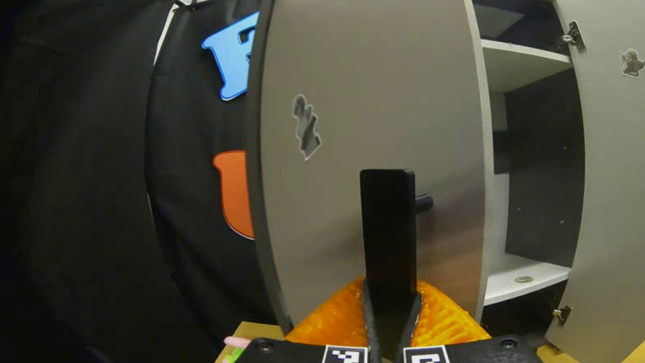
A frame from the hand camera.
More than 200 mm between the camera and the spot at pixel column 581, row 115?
Yes
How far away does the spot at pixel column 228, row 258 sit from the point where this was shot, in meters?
0.772 m
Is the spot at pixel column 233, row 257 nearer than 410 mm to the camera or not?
No
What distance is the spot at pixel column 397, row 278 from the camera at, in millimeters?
115 mm
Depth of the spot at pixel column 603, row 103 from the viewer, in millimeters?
187 mm
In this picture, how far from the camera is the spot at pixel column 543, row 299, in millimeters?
332 mm
